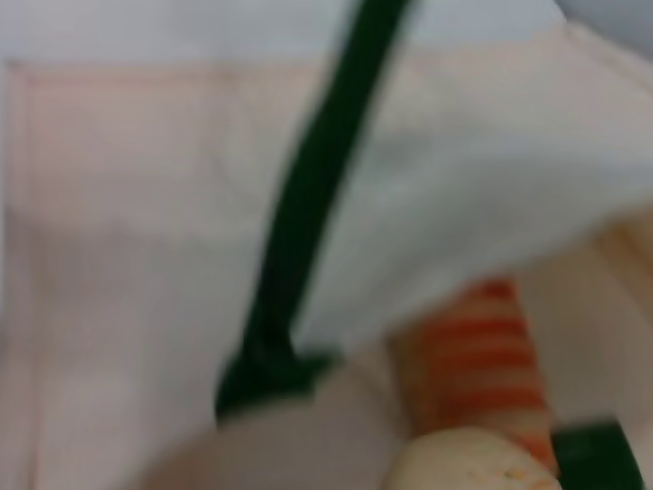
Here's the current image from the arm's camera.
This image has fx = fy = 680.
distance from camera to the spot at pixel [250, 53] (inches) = 16
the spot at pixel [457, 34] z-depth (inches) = 18
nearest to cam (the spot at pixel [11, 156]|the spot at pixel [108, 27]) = spot at pixel [11, 156]
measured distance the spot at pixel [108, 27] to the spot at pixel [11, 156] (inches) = 4
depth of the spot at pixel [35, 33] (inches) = 15
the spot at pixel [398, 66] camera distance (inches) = 17
